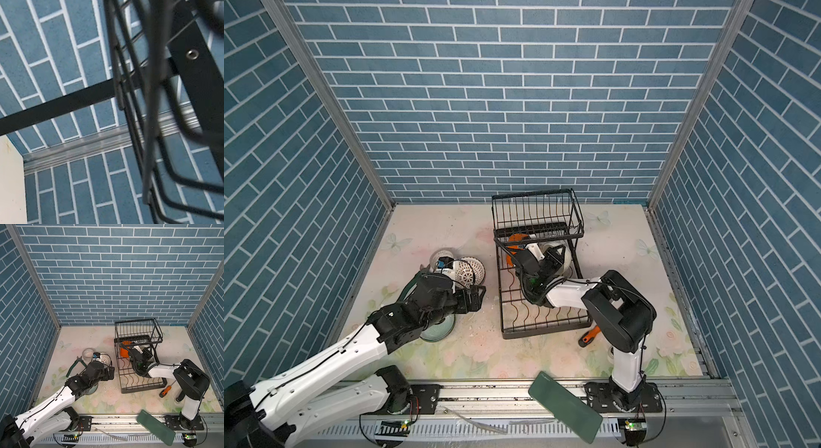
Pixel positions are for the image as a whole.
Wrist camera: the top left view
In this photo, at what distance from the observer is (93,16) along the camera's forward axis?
45.3 centimetres

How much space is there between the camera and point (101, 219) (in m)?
0.566

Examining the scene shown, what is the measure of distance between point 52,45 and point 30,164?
0.946ft

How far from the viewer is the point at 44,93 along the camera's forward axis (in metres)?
0.528

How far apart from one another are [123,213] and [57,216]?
13.7 cm

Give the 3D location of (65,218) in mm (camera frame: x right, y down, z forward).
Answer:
(-95, 209, 576)

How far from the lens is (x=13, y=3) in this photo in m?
0.398

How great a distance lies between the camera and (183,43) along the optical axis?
7.31 inches

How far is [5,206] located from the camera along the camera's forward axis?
432 millimetres

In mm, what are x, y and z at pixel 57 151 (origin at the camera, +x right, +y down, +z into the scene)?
(-125, 84, 646)

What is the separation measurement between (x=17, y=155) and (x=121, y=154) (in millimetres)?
227

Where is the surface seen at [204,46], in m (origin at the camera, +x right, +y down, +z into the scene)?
(0.045, -0.030, 0.182)

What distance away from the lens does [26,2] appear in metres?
0.404

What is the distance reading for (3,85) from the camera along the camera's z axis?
1.595ft

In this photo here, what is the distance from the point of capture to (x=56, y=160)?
0.645m
